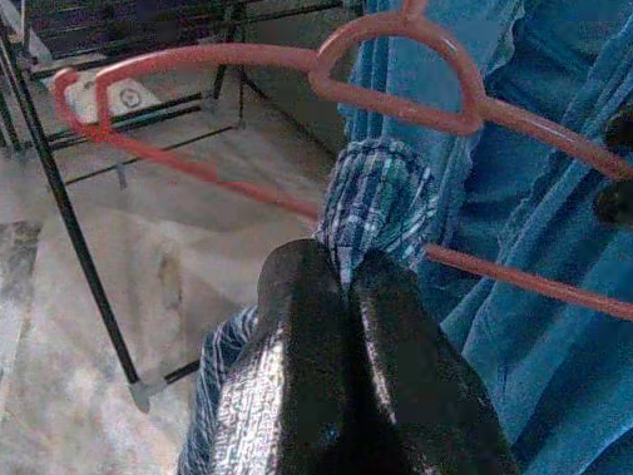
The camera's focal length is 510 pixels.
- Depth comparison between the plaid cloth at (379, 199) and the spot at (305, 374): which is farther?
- The plaid cloth at (379, 199) sits farther back.
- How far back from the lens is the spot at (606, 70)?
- Looks like 30.3 cm.
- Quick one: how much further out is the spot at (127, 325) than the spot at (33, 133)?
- 28.5 cm more distance.
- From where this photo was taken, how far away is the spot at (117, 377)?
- Looks like 83.8 cm.
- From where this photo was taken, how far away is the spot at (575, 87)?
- Roughly 32.3 cm from the viewpoint.
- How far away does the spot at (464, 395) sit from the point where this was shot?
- The spot at (464, 395) sits about 6.1 cm away.
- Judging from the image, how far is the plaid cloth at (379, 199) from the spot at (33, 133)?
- Around 66.1 cm, point to point.
